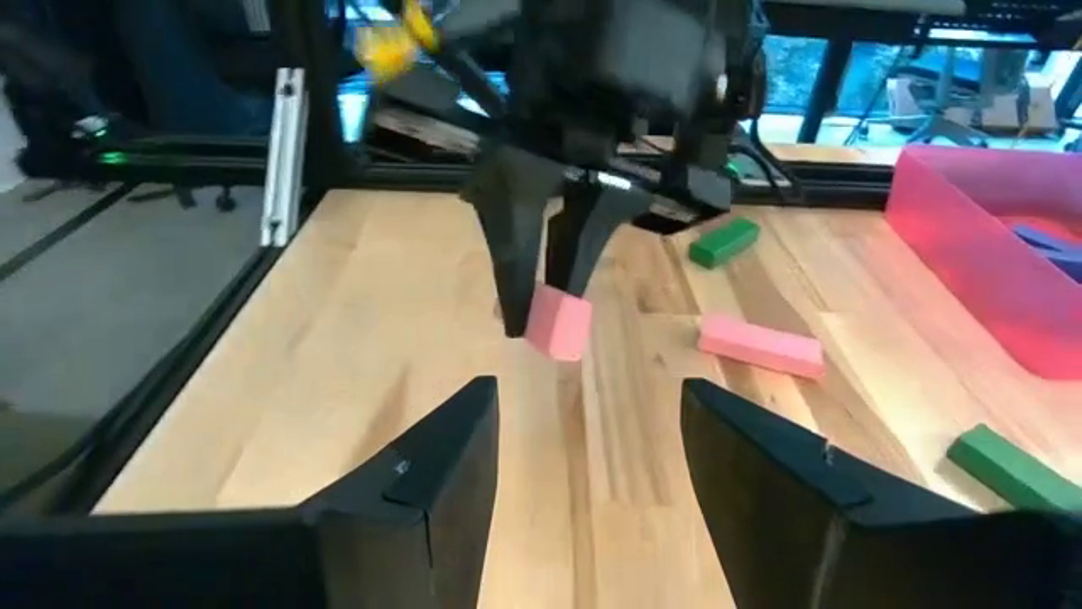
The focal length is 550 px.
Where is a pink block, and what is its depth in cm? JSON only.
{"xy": [558, 327], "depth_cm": 23.1}
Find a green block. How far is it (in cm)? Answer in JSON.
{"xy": [1020, 479], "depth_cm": 26.9}
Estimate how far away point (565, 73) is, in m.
0.217
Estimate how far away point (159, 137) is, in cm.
54.7
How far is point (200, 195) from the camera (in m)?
0.508
